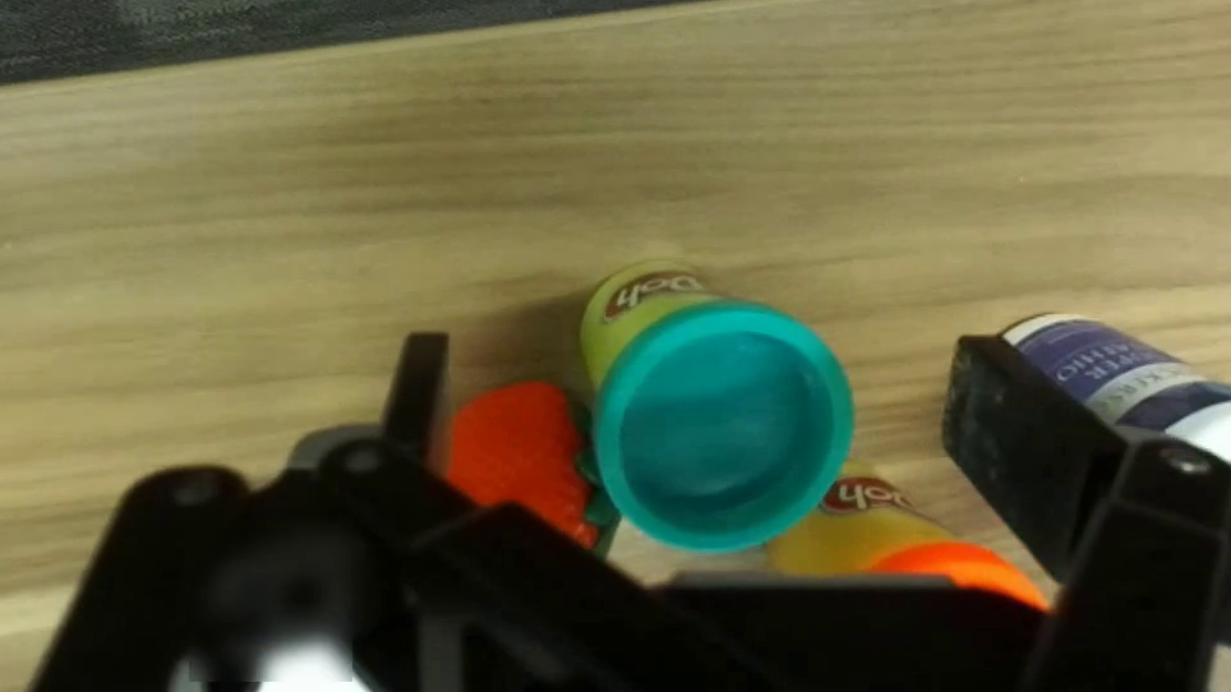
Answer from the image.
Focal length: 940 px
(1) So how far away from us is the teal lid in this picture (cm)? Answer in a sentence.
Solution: Judging by eye, the teal lid is 18.3 cm from the camera.
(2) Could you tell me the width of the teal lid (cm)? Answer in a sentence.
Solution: The real width of the teal lid is roughly 5.0 cm.
